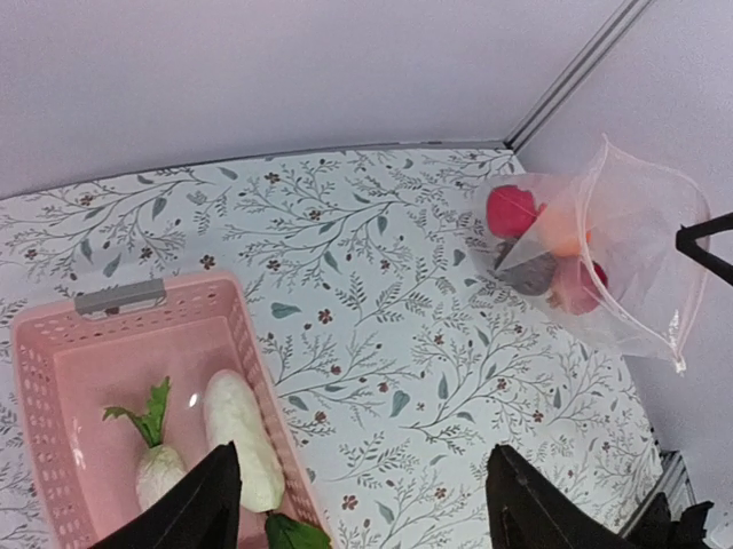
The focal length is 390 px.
In an unmirrored copy of the camera image, which side of the white radish at <233, 418> would the grey handle appear on: left or right?
Answer:
left
If this photo were placed immediately to the left of another photo, would the smooth radish at <162, 468> be closer to the join than to this photo's outer edge?
Answer:
no
Of the two ends of the x-interval covering the grey handle and the white radish at <233, 418>, which, right or left, is set by the white radish at <233, 418>?
Answer:
right
